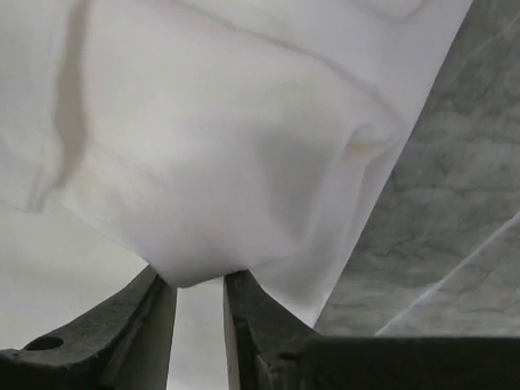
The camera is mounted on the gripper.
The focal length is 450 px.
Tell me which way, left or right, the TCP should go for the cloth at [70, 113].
left
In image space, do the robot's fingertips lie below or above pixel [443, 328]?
above
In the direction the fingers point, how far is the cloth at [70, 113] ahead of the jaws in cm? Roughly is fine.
2 centimetres
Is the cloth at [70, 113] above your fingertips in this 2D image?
yes
